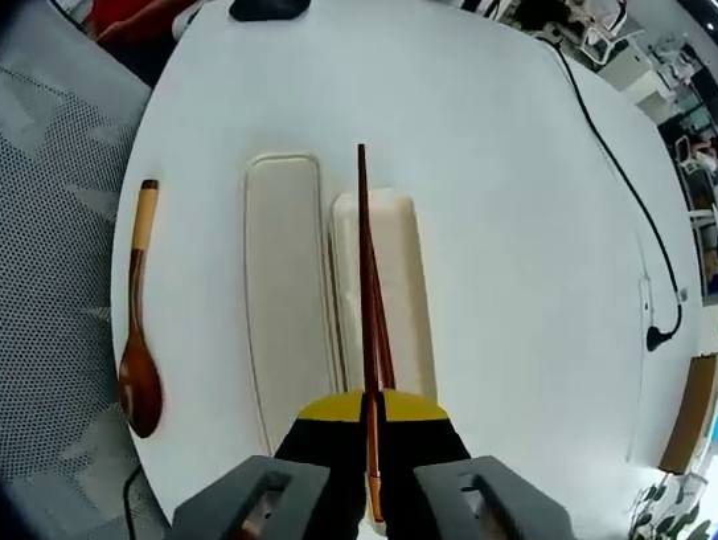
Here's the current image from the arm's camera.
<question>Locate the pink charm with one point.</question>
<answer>There isn't a pink charm in this view.</answer>
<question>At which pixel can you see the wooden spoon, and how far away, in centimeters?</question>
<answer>(x=136, y=355), 13.9 centimeters</answer>
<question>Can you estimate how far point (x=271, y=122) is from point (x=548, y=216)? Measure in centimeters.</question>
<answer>It comes to 25.9 centimeters.</answer>
